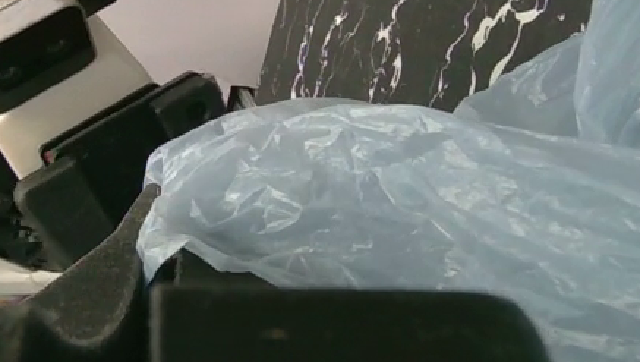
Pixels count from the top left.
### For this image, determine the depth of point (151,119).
212 mm

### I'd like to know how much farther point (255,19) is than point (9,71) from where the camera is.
565 mm

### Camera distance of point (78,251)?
200 mm

